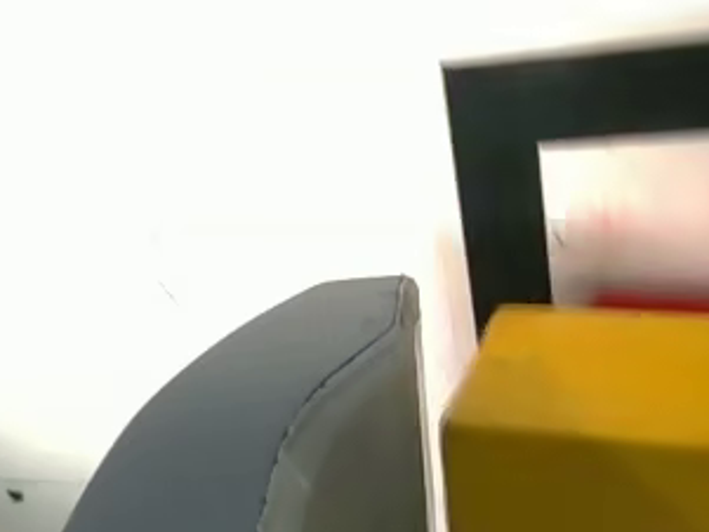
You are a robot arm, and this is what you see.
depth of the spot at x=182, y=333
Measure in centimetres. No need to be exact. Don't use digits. Twenty-four centimetres
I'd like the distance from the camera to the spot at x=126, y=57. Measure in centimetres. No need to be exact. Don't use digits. Twenty-one centimetres
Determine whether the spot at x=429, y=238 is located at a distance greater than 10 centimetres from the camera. Yes
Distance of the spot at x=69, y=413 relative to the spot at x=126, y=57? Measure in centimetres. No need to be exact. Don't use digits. Eleven centimetres
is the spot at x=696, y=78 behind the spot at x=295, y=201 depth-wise No
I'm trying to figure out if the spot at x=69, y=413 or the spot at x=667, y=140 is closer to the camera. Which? The spot at x=667, y=140
